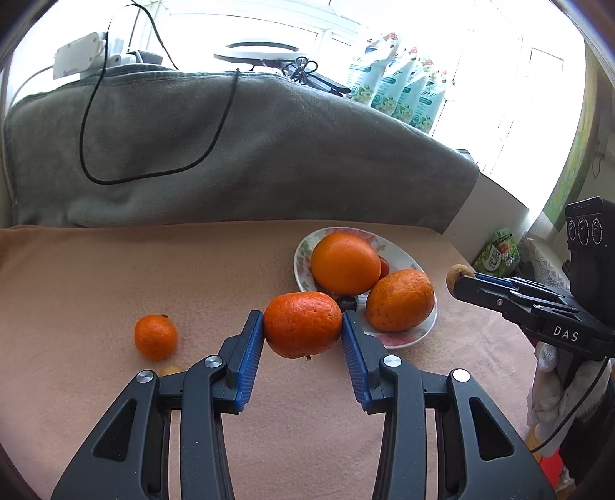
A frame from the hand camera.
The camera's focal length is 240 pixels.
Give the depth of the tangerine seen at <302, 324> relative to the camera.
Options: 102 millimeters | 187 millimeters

102 millimeters

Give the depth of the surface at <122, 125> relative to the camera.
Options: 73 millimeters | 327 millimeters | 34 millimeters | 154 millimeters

154 millimeters

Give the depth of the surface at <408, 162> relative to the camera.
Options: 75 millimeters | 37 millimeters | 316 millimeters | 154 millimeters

316 millimeters

